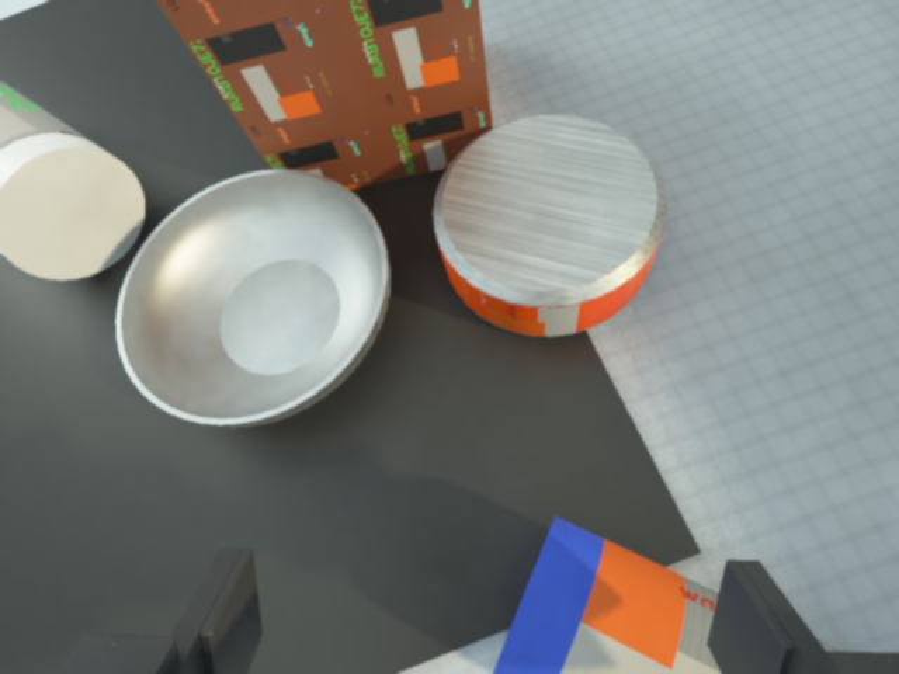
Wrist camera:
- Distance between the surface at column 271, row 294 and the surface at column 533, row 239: 12 centimeters
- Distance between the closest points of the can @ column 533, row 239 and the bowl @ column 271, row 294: 2 centimeters
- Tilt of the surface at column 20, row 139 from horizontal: 21 degrees
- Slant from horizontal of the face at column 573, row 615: 4 degrees
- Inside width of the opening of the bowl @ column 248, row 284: 11 centimeters
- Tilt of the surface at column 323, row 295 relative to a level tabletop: 0 degrees
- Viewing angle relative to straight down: 24 degrees
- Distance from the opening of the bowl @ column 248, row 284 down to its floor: 3 centimeters
